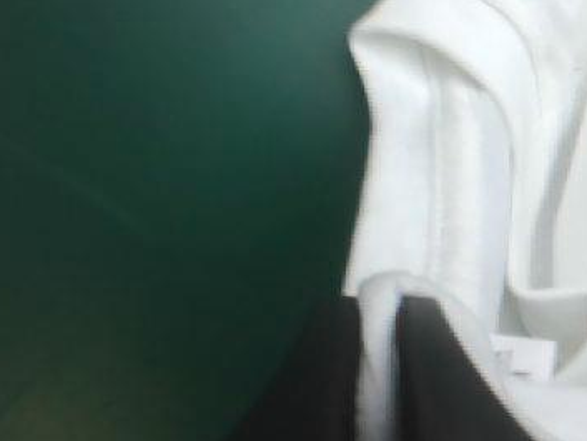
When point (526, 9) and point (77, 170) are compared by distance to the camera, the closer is point (526, 9).
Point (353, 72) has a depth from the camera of 209 mm.
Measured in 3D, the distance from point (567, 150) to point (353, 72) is 58 mm.
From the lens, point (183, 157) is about 216 mm away.
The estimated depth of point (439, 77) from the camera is 188 mm.
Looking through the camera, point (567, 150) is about 195 mm away.
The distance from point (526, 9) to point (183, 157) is 94 mm.
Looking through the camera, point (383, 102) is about 190 mm away.
